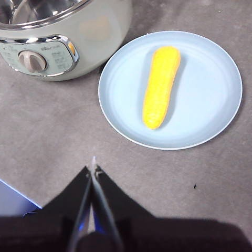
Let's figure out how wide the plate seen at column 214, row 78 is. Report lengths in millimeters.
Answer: about 200 mm
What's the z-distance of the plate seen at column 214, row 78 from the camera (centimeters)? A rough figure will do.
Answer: about 36 cm
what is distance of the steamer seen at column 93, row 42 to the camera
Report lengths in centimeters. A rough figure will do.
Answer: about 35 cm
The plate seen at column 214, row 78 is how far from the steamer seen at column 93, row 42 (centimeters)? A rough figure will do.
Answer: about 19 cm
